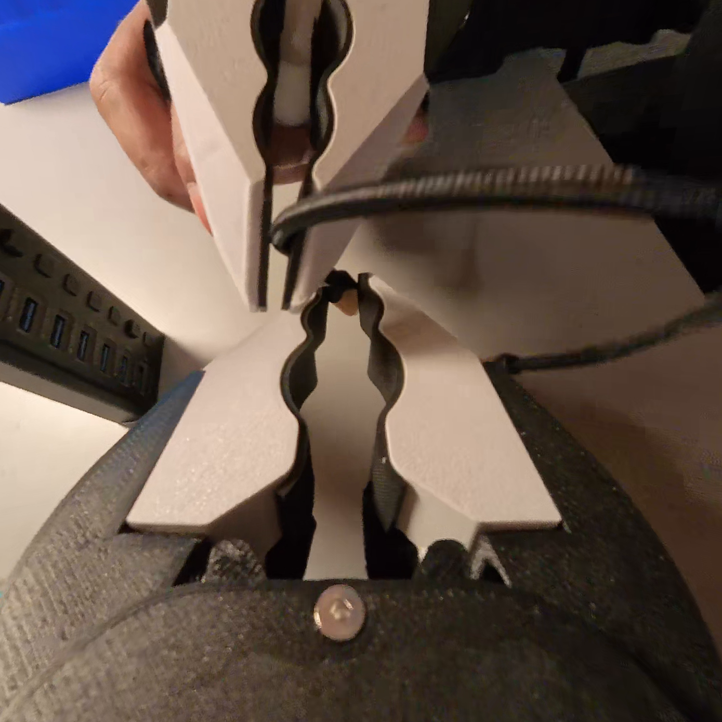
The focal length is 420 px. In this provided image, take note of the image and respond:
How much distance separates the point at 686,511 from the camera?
0.573ft

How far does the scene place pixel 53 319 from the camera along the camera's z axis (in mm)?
146

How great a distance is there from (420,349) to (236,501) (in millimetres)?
54

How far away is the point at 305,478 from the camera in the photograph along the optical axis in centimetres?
17.4

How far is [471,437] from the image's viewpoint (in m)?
0.080

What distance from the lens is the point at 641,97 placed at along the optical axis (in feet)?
1.175

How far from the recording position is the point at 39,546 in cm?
6.1

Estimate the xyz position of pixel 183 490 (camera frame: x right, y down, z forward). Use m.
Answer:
(-0.030, 0.021, 0.069)

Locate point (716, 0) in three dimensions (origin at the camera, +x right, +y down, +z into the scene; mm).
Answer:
(172, -176, 200)

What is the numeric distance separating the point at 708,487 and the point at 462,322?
11.5 centimetres

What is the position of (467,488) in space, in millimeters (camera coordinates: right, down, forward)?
(17, 21, 72)

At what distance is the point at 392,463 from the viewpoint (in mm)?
75

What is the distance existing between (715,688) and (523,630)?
0.022m

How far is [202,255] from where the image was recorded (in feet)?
0.788

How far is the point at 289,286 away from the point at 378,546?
130 mm

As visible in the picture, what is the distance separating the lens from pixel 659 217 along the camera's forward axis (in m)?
0.244
